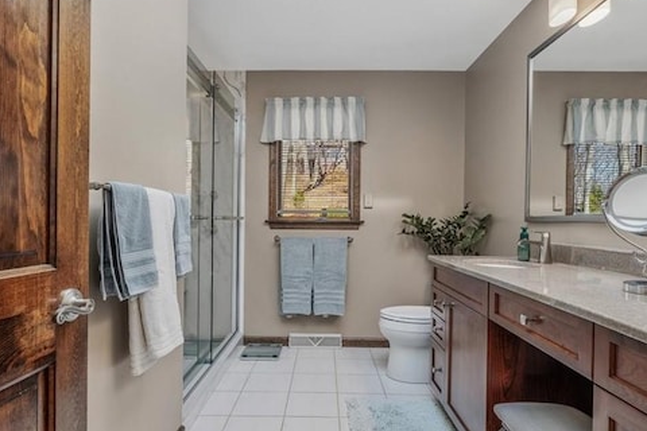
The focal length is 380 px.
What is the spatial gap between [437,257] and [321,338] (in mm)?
1394

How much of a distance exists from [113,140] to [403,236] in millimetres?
2444

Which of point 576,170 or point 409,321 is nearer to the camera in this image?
point 576,170

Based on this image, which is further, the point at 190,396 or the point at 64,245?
the point at 190,396

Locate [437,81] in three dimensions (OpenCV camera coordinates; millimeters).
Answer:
(940, -1108, 3210)

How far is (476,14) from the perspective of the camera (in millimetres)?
2321

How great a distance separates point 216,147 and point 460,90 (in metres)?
2.04

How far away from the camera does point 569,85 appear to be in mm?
1873

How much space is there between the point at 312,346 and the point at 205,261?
1.17 metres

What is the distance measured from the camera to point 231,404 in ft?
7.11

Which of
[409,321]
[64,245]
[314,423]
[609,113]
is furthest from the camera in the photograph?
[409,321]

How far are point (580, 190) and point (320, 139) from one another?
73.8 inches

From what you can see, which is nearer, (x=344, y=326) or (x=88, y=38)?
(x=88, y=38)

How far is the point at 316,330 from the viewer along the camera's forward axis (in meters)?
3.17

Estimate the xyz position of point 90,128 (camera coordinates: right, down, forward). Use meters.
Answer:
(-0.65, -0.24, 1.06)

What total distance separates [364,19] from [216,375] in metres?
2.46

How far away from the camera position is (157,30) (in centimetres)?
148

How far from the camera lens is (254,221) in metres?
3.20

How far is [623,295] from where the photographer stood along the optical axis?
110 centimetres

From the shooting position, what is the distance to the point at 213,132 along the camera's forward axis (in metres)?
2.79

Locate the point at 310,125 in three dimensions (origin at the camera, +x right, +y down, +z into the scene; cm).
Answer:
(-11, -73, 312)

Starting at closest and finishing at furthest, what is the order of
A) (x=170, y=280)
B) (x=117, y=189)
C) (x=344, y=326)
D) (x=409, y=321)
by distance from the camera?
1. (x=117, y=189)
2. (x=170, y=280)
3. (x=409, y=321)
4. (x=344, y=326)

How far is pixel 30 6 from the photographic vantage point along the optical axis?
2.37 ft
